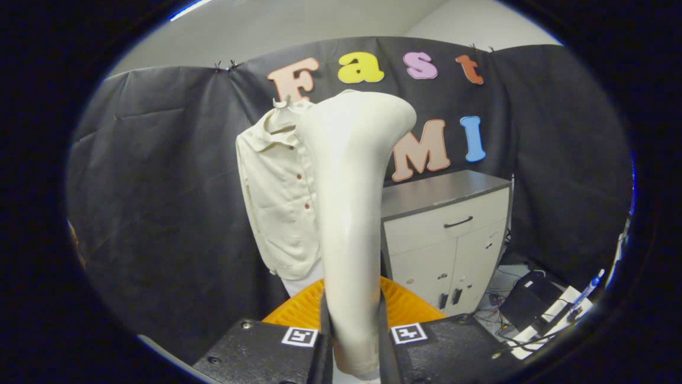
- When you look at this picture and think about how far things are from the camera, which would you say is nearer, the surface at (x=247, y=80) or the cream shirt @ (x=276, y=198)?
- The cream shirt @ (x=276, y=198).
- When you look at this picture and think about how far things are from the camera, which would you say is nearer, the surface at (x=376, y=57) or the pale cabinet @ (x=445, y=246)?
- The pale cabinet @ (x=445, y=246).
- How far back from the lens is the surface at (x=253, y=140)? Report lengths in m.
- 0.274m.
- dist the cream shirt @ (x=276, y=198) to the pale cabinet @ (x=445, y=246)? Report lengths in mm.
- 272mm.
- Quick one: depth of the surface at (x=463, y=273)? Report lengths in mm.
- 285mm.
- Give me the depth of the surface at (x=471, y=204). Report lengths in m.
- 0.243m.
